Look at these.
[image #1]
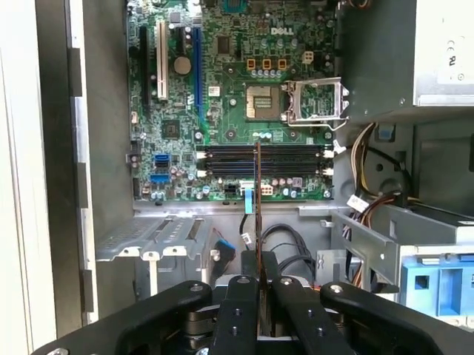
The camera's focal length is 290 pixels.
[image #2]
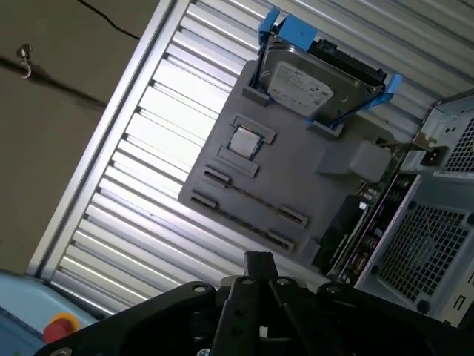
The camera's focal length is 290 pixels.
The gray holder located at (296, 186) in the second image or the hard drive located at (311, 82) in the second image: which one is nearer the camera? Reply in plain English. Between the gray holder located at (296, 186) in the second image and the hard drive located at (311, 82) in the second image, the one more in the foreground is the hard drive.
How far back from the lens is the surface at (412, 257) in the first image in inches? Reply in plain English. Relative to the camera, the surface at (412, 257) in the first image sits at a depth of 8.8 inches.
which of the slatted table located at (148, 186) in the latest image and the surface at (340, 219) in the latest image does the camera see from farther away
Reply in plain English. Given the slatted table located at (148, 186) in the latest image and the surface at (340, 219) in the latest image, the farther one from the lens is the slatted table located at (148, 186) in the latest image.
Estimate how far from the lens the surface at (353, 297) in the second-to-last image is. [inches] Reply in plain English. The camera depth at the surface at (353, 297) in the second-to-last image is 4.1 inches.
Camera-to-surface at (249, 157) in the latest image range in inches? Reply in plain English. The range from the camera to the surface at (249, 157) in the latest image is 14.7 inches.
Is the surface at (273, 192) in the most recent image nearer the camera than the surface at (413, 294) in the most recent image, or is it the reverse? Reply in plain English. Between the surface at (273, 192) in the most recent image and the surface at (413, 294) in the most recent image, the one that comes first in depth is the surface at (413, 294) in the most recent image.
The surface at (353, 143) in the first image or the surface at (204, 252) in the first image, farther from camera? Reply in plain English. Ranking the surface at (353, 143) in the first image and the surface at (204, 252) in the first image by depth, the farther comes out as the surface at (353, 143) in the first image.
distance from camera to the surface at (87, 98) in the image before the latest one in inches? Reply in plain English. The picture puts the surface at (87, 98) in the image before the latest one at a depth of 9.9 inches.
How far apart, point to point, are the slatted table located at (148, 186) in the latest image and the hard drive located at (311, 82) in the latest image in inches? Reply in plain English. The distance of the slatted table located at (148, 186) in the latest image from the hard drive located at (311, 82) in the latest image is about 9.5 inches.
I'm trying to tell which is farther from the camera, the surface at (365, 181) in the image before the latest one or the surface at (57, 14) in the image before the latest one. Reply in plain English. Ranking the surface at (365, 181) in the image before the latest one and the surface at (57, 14) in the image before the latest one by depth, the farther comes out as the surface at (365, 181) in the image before the latest one.
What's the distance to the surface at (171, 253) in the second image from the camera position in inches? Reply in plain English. The distance between the lens and the surface at (171, 253) in the second image is 15.4 inches.
